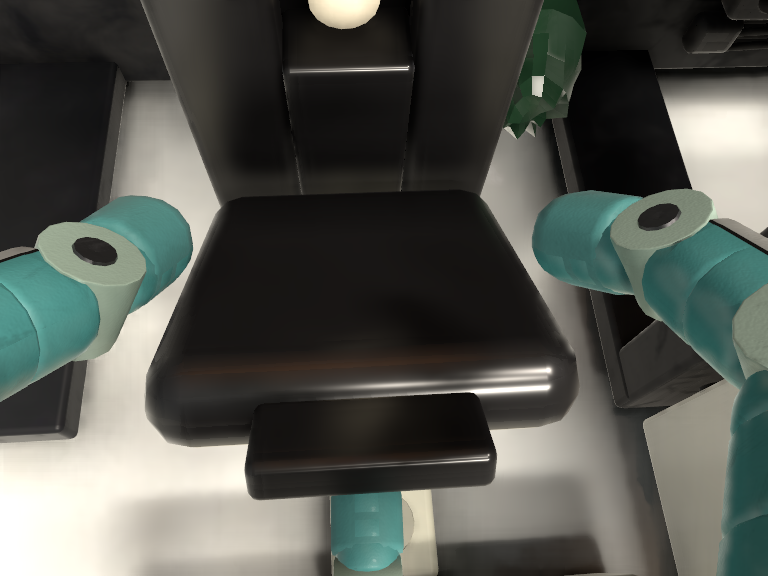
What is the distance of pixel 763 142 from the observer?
60.5 centimetres

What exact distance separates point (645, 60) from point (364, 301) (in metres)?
0.498

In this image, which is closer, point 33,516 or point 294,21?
point 294,21

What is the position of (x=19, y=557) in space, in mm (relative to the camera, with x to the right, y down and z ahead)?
(-255, 188, 430)

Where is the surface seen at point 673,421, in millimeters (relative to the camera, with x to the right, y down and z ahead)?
(183, 84, 389)

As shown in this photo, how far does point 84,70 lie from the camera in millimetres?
537

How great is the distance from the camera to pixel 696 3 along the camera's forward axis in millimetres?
526

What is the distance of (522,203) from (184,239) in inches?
19.05

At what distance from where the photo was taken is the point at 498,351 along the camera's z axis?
16.8 cm

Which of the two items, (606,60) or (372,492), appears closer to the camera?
(372,492)

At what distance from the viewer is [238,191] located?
285 millimetres

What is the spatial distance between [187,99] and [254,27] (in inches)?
1.75

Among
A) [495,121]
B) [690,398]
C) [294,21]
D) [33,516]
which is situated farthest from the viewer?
[33,516]

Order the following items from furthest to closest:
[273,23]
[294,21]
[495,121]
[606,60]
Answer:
[606,60] > [495,121] > [294,21] > [273,23]

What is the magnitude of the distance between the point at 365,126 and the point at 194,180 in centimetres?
35.7

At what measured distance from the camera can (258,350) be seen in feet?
0.549

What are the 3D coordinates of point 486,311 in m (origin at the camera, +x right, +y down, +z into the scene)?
(0.031, 0.007, 0.183)

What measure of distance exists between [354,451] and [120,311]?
6.8 centimetres

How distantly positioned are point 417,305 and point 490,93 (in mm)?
98

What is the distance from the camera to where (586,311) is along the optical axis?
1.717 ft

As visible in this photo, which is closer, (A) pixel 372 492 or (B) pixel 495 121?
(A) pixel 372 492

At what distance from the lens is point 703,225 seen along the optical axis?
0.306 feet

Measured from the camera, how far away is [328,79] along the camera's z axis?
0.223 metres
